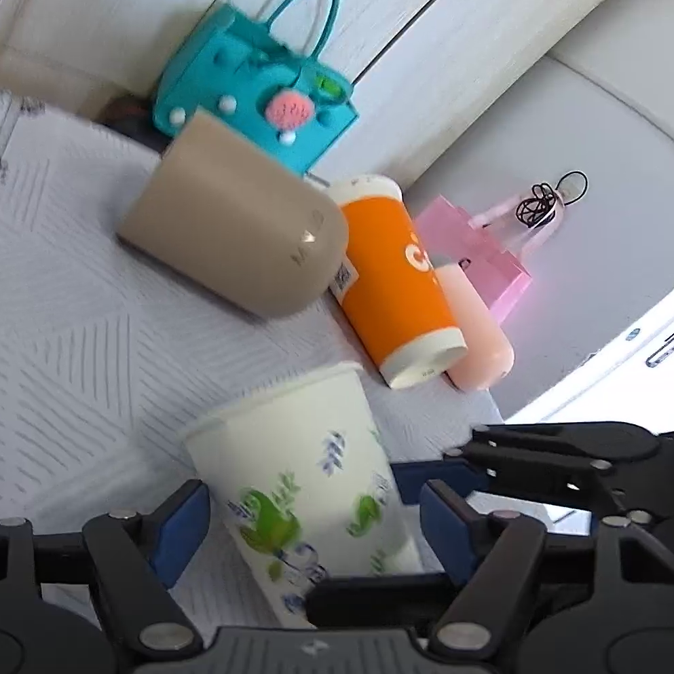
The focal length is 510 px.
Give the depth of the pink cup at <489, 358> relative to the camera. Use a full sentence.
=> Seen from the camera, the pink cup at <489, 358> lies at a depth of 15.2 inches.
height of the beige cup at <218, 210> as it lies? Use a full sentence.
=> The beige cup at <218, 210> rises 2.7 inches from the table.
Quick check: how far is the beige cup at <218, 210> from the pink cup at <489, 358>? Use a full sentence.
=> The estimated distance from the pink cup at <489, 358> to the beige cup at <218, 210> is 10.2 inches.
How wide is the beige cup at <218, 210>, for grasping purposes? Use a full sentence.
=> In reality, the beige cup at <218, 210> is 2.7 inches wide.
